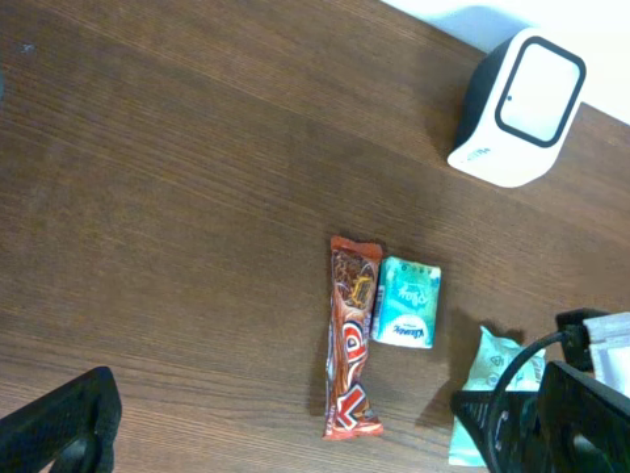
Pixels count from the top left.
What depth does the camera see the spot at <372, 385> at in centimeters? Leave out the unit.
39
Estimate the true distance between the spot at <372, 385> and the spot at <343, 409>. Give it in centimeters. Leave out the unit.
5
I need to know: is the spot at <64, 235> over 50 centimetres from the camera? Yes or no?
No
